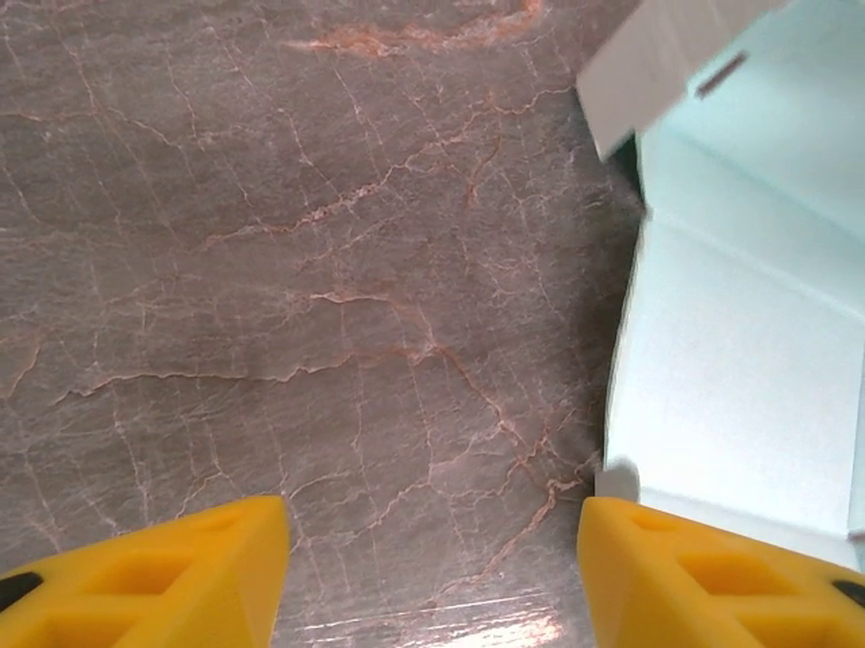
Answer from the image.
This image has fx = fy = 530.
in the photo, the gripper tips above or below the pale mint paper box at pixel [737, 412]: below
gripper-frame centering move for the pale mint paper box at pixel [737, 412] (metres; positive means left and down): -0.124, 0.054
